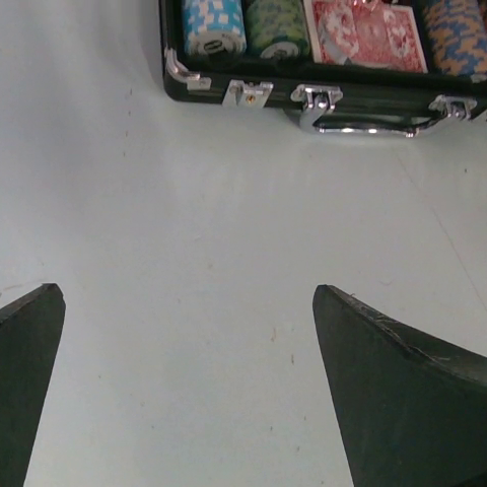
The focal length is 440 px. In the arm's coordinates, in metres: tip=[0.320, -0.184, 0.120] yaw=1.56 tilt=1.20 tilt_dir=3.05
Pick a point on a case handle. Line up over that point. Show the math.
Case handle: at (319, 96)
Where the gripper would land: (150, 331)
Error right in the image ≈ 0.100 m
Error up in the image ≈ 0.144 m
Image right, in the arm's axes = (cos(yaw), sin(yaw)) = (cos(1.56), sin(1.56)) = (0.011, 1.000)
Image up, in the arm's axes = (-sin(yaw), cos(yaw)) = (-1.000, 0.011)
Move = error right × image right + error up × image up = 0.100 × (0.011, 1.000) + 0.144 × (-1.000, 0.011) = (-0.143, 0.102) m
New position = tip + move = (0.320, -0.184) + (-0.143, 0.102) = (0.177, -0.082) m
Distance to move = √((-0.143)² + 0.102²) = 0.176 m
Lined up already (within 0.02 m)? 0.176 ≥ 0.02, so no
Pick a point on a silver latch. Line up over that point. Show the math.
Silver latch: at (247, 95)
Where the gripper would land: (150, 331)
Error right in the image ≈ 0.053 m
Error up in the image ≈ 0.143 m
Image right, in the arm's axes = (cos(yaw), sin(yaw)) = (cos(1.56), sin(1.56)) = (0.011, 1.000)
Image up, in the arm's axes = (-sin(yaw), cos(yaw)) = (-1.000, 0.011)
Move = error right × image right + error up × image up = 0.053 × (0.011, 1.000) + 0.143 × (-1.000, 0.011) = (-0.142, 0.055) m
New position = tip + move = (0.320, -0.184) + (-0.142, 0.055) = (0.178, -0.129) m
Distance to move = √((-0.142)² + 0.055²) = 0.152 m
Lined up already (within 0.02 m)? 0.152 ≥ 0.02, so no
